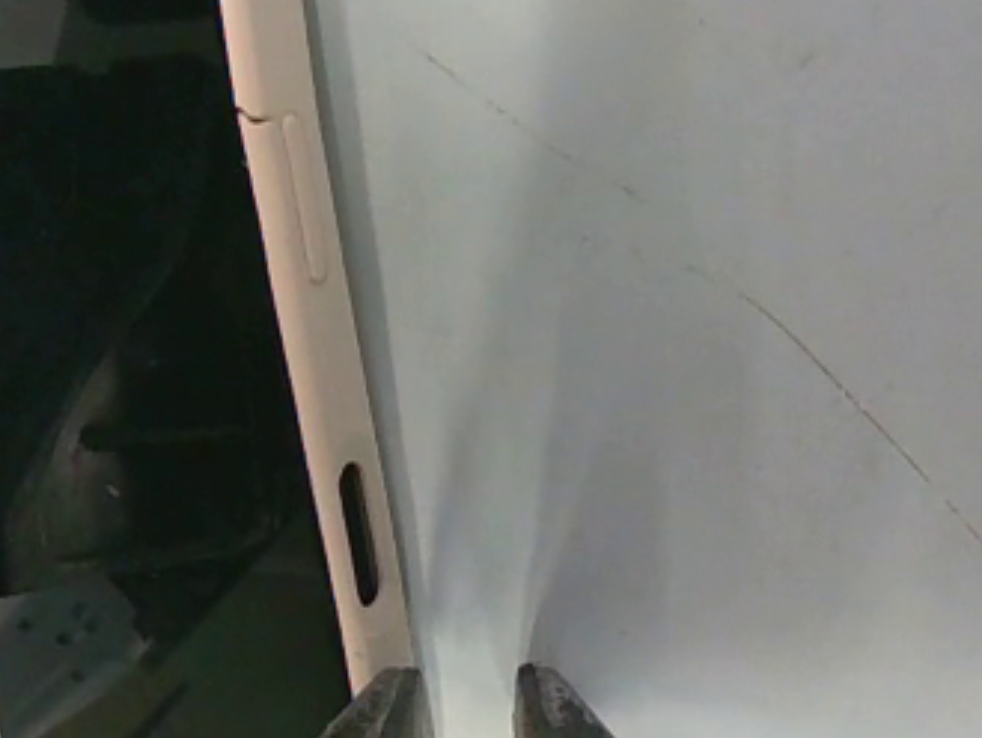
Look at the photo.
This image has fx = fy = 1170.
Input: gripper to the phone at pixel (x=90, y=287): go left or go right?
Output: Pretty sure it's left.
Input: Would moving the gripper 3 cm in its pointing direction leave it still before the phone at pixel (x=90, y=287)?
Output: Yep.
